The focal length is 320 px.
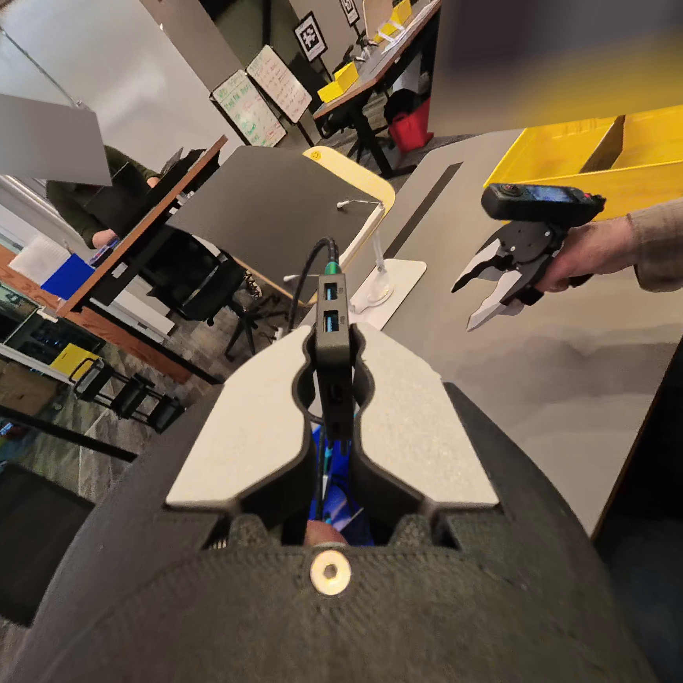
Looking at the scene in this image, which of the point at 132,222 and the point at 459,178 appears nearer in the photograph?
the point at 459,178

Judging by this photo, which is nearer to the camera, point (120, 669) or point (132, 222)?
point (120, 669)

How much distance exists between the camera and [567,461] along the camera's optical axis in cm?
39.0

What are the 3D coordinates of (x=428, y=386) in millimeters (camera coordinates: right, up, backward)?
(25, -13, -92)

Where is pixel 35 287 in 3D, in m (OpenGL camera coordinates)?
(-2.083, 0.369, -2.117)

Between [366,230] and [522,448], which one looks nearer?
[522,448]

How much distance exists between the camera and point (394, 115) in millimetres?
2897

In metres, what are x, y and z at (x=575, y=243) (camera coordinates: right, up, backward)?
(0.271, 0.113, -0.379)

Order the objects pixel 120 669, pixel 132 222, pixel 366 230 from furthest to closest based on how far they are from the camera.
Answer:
pixel 132 222 → pixel 366 230 → pixel 120 669

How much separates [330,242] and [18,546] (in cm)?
128.7

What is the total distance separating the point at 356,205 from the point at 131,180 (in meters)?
1.60

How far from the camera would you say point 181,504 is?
0.06 meters

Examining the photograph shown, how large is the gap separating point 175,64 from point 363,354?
5509 mm

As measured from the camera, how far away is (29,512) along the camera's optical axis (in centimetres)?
84.1

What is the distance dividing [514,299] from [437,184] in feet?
2.21

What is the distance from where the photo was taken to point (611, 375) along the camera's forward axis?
0.42 meters

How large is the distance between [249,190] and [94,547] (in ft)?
2.57

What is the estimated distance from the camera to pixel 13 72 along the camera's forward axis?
315.8 centimetres

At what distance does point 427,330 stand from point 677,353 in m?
0.35

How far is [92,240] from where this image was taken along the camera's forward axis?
6.350ft

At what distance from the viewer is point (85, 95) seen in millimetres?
3506

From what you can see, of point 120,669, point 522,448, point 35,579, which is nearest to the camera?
point 120,669

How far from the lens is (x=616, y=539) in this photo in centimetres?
35.8
